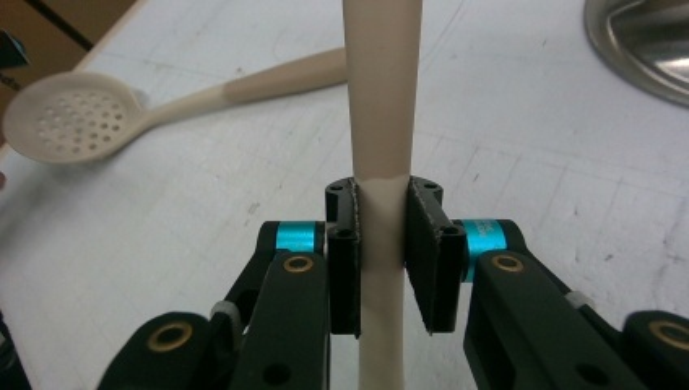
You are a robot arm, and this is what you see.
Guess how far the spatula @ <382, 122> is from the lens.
81 millimeters
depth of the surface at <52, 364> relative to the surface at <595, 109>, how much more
63 millimeters
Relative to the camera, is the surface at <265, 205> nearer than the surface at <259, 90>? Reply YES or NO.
YES
